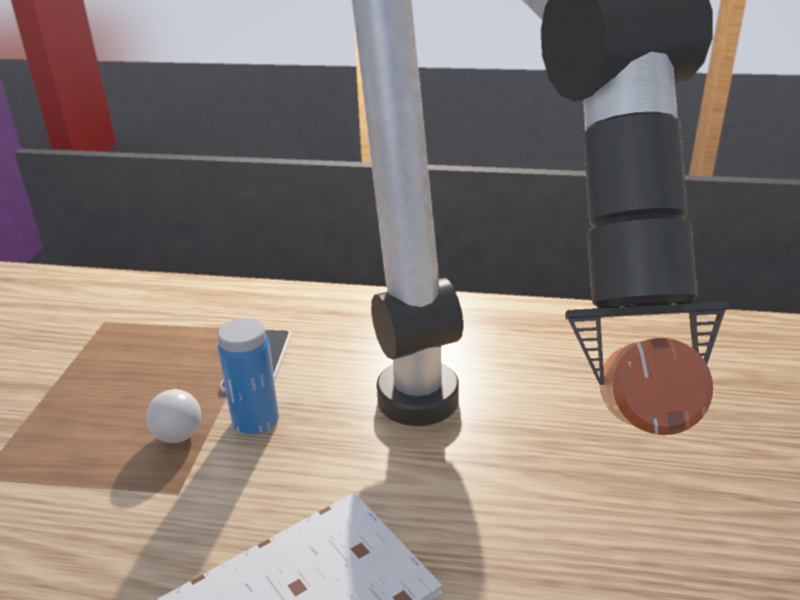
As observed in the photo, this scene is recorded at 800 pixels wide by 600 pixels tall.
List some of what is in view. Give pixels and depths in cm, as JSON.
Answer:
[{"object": "jar", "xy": [657, 386], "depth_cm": 50.7}]

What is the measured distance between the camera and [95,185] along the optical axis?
151.0 cm

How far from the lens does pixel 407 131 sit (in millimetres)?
877

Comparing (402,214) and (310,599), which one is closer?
(310,599)

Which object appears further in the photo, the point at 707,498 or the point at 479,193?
the point at 479,193

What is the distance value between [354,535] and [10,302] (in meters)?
0.794

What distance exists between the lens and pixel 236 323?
0.966m

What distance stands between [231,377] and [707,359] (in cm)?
58.9

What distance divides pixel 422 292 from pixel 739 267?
71.0 cm

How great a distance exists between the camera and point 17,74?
213.30 inches

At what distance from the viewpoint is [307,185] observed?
1431mm

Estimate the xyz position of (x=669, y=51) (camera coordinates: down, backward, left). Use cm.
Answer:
(-17.6, -55.5, -19.1)

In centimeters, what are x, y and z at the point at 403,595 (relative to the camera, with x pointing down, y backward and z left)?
(29.4, -78.1, -0.3)

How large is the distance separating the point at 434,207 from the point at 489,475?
0.607m

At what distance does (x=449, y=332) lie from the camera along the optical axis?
965mm

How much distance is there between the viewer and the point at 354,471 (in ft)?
3.109

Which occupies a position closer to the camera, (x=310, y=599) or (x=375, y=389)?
(x=310, y=599)

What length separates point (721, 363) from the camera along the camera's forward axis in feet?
3.642
